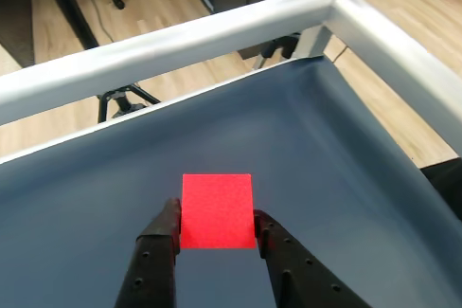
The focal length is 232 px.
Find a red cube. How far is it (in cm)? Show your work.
Location: (217, 210)
Opposite edges: (218, 174), (218, 248)
Size in the image = 248 - 174 = 74 px
Actual size ≈ 3.8 cm
Distance from the camera = focal length * actual size / size in the image = 232 * 3.8 / 74 = 11.9 cm
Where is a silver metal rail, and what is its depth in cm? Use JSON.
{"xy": [224, 29], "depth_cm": 22.4}
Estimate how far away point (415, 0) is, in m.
1.691
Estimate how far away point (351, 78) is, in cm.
128.7
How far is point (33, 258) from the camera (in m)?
0.218
